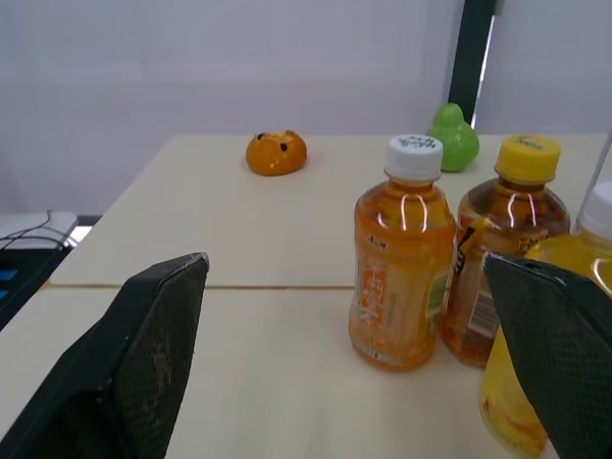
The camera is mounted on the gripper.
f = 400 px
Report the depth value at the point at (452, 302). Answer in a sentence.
In camera coordinates, the point at (452, 302) has a depth of 265 millimeters.
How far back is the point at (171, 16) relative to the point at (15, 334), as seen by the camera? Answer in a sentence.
The additional distance from the camera to the point at (171, 16), beyond the point at (15, 334), is 390 millimeters.
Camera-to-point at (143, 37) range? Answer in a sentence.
The image puts the point at (143, 37) at a depth of 716 millimeters.
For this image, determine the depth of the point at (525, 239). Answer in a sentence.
The z-distance from the camera to the point at (525, 239) is 218 millimeters.
